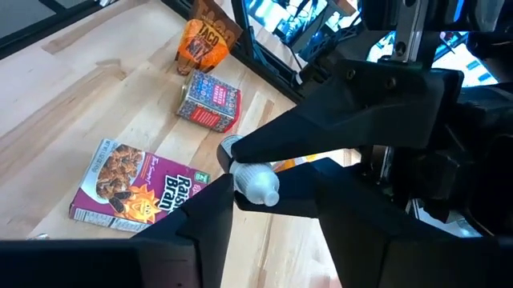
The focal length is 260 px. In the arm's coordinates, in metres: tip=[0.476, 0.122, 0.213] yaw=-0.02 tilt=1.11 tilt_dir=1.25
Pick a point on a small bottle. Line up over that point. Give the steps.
Small bottle: pixel (255, 178)
Where the gripper would land: (280, 186)
Error right in the image ≈ -0.014 m
Error up in the image ≈ -0.001 m
Image right, in the arm's axes = (cos(yaw), sin(yaw)) = (cos(-0.02), sin(-0.02)) = (1.000, -0.020)
Image up, in the arm's axes = (-sin(yaw), cos(yaw)) = (0.020, 1.000)
Move = error right × image right + error up × image up = -0.014 × (1.000, -0.020) + (-0.001) × (0.020, 1.000) = (-0.014, -0.001) m
Target = tip + move = (0.476, 0.122) + (-0.014, -0.001) = (0.462, 0.121) m
Length of the move = √((-0.014)² + (-0.001)²) = 0.014 m
Lined up before the move (within 0.02 m)? 0.014 < 0.02, so yes
